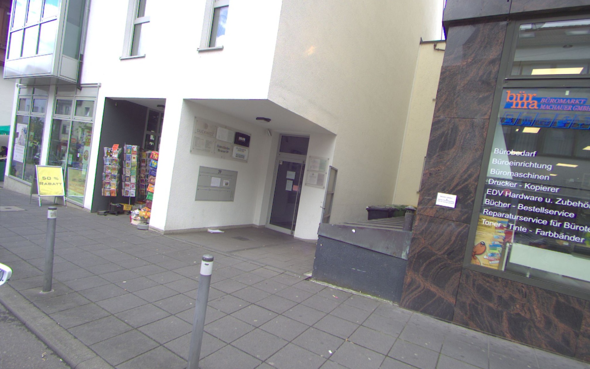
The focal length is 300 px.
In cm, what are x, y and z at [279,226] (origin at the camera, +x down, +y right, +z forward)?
(107, -57, 1004)

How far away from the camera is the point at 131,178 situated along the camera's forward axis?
28.4 feet

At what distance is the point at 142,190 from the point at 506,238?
29.8 feet

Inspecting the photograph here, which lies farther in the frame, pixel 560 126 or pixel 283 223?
pixel 283 223

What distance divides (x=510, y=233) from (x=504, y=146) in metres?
1.02

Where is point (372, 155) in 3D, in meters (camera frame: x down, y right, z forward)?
(-1.27, 2.69, 10.66)

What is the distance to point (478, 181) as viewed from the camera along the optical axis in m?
3.57

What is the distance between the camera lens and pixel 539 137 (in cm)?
821

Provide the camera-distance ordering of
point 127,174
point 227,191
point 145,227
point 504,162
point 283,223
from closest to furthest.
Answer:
point 504,162, point 145,227, point 227,191, point 127,174, point 283,223

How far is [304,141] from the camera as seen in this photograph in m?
10.4

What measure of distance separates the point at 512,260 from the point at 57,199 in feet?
38.3

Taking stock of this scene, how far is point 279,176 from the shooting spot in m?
9.61

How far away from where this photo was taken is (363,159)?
9.92 metres

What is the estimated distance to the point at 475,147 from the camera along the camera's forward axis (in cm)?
357

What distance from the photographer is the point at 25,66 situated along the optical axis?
9483 millimetres

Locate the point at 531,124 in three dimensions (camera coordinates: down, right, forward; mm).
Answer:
(-715, 2583, 3329)

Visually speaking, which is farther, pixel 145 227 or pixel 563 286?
pixel 145 227

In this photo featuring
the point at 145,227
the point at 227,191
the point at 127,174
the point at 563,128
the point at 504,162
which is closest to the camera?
the point at 563,128

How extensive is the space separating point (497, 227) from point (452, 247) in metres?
0.53

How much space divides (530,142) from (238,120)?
8332 mm

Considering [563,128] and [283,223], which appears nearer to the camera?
[563,128]

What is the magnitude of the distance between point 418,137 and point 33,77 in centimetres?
1427

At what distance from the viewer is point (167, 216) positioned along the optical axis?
6.72m
